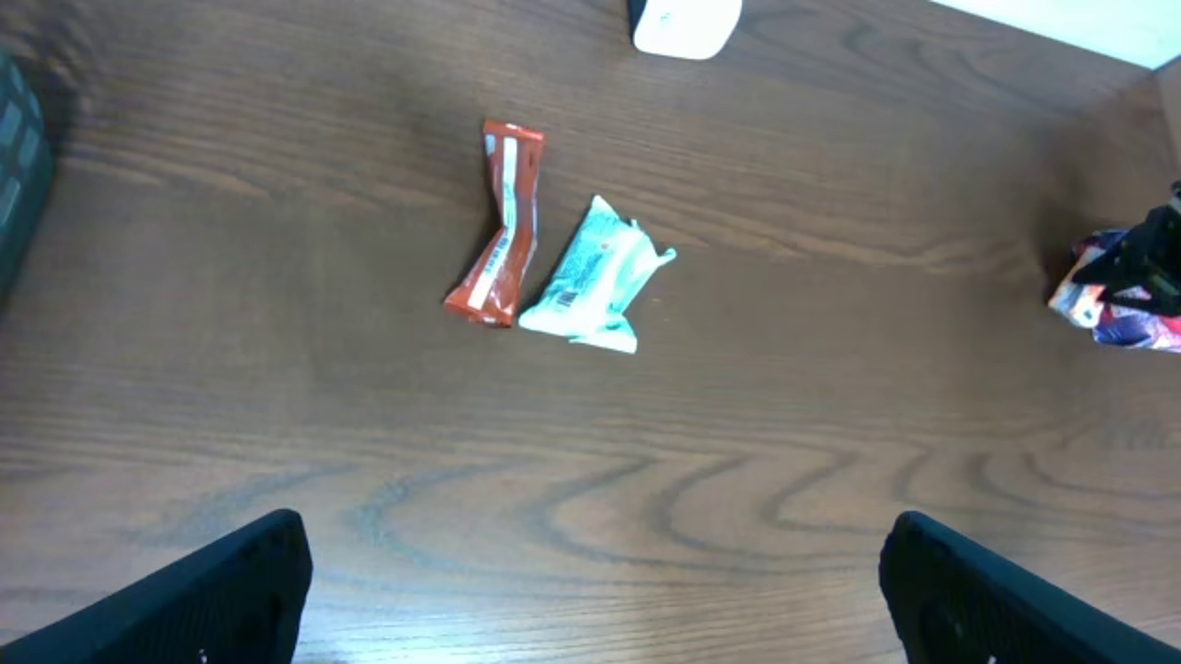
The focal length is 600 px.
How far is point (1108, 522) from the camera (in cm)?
60.6
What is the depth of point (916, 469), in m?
0.543
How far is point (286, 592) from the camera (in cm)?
9.0
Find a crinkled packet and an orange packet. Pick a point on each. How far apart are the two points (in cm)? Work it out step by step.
Crinkled packet: at (609, 266), depth ≈ 44.5 cm
Orange packet: at (486, 297), depth ≈ 43.1 cm
Offset across the image ≈ 9.2 cm
Depth offset = 44.5 - 43.1 = 1.4 cm
Total distance = √(offset across the image² + depth offset²) = √(9.2² + 1.4²) = 9.3 cm
